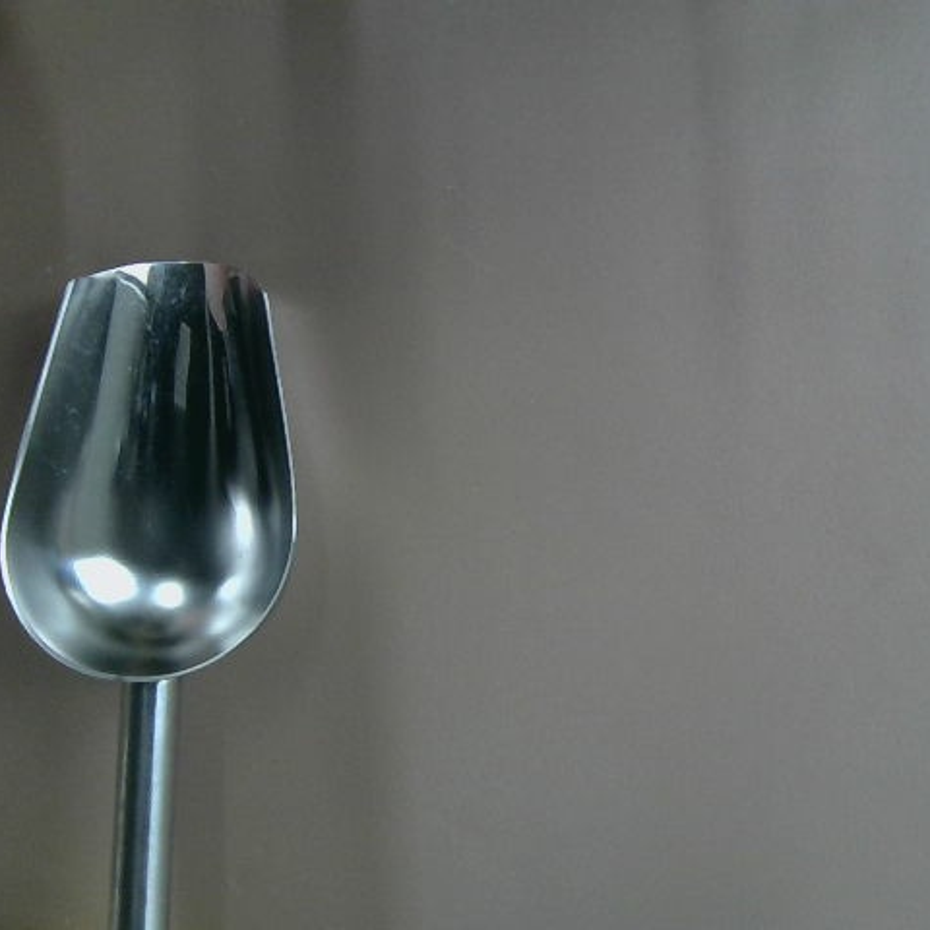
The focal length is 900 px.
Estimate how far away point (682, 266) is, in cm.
35.2
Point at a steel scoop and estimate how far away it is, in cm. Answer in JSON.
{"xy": [148, 512], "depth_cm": 31.6}
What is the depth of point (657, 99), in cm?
34.6
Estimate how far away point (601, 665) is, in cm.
36.3
